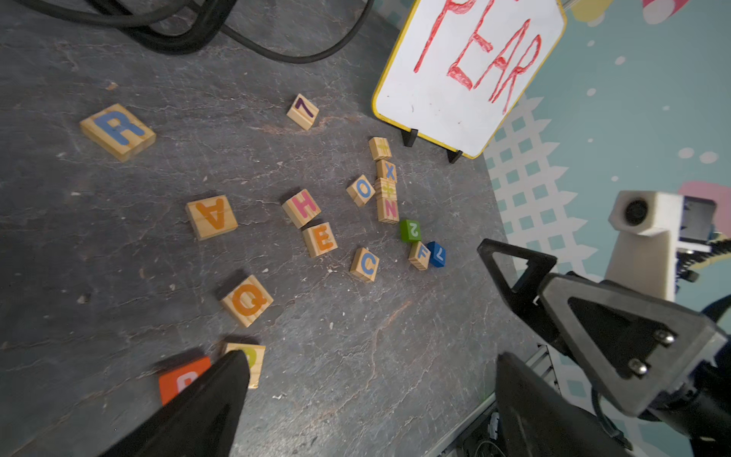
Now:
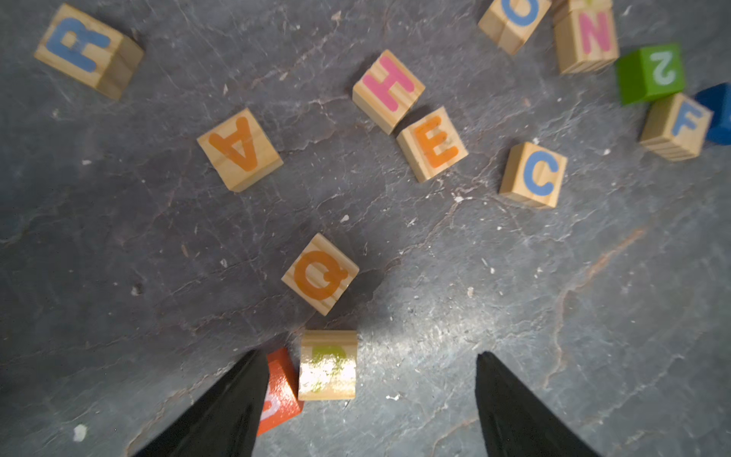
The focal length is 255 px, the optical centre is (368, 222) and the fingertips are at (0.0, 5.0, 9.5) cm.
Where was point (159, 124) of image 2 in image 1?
[150, 185]
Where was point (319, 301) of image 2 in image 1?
[245, 317]
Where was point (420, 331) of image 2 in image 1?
[300, 348]
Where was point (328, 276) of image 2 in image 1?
[254, 301]
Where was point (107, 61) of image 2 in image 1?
[137, 143]
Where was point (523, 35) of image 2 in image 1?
[364, 200]
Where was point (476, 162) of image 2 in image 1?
[340, 253]
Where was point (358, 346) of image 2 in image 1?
[262, 356]
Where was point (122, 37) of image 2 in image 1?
[153, 133]
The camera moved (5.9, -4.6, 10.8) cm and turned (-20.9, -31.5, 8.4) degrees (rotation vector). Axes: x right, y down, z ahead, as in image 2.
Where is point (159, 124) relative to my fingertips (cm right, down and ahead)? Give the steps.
Match in image 1: (150, 185)
Lens distortion: small
Without the rotation = (150, 185) rotated by (20.9, 31.5, -8.4) degrees = (310, 121)
Parallax in x = 310 − 159 = 151 px
Pixels from centre = 310 − 368 = -58 px
Depth = (focal length × move right − pixels from centre × move ahead) / parallax = (255 × 5.9 − (-58) × 10.8) / 151 = (1504.5 − (-626.4)) / 151 = 2130.9 / 151 = 14.1 cm
Right of the camera ≈ -11.6 cm
Down from the camera ≈ -5.1 cm
From the fingertips = (right, down, depth) − fingertips = (-11.6, -5.1, 14.1) − (0.0, 5.0, 9.5) = (-11.6, -10.1, 4.6) cm
Between the fingers? no
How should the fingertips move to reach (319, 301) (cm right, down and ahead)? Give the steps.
Match in image 1: (245, 317)
Lens distortion: small
Without the rotation = (245, 317) rotated by (20.9, 31.5, -8.4) degrees = (404, 219)
Parallax in x = 404 − 319 = 85 px
Pixels from centre = 404 − 368 = 36 px
Depth = (focal length × move right − pixels from centre × move ahead) / parallax = (255 × 5.9 − 36 × 10.8) / 85 = (1504.5 − 388.8) / 85 = 1115.7 / 85 = 13.1 cm
Right of the camera ≈ -2.5 cm
Down from the camera ≈ 3.8 cm
From the fingertips = (right, down, depth) − fingertips = (-2.5, 3.8, 13.1) − (0.0, 5.0, 9.5) = (-2.5, -1.2, 3.6) cm
Between the fingers? no
